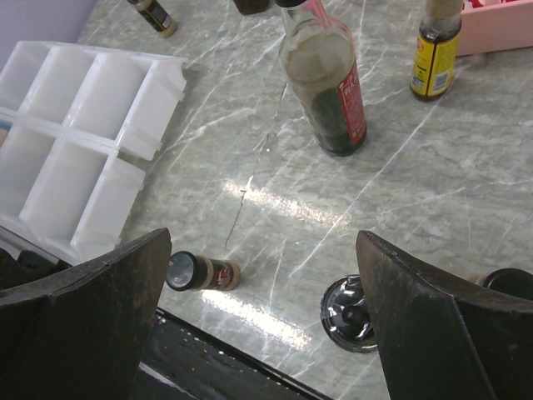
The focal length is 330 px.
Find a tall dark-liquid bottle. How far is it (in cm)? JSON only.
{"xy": [317, 50], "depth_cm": 25.3}
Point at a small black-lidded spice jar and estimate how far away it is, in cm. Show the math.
Location: (191, 272)
Edges: (200, 289), (207, 257)
Apparent size = √((207 - 200)² + (289 - 257)²) = 33 px
Physical size ≈ 3.4 cm
Distance = focal length · physical size / apparent size = 330 · 3.4 / 33 = 34.0 cm
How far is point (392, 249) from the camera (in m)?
0.11
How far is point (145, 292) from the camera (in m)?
0.12
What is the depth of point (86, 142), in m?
0.47
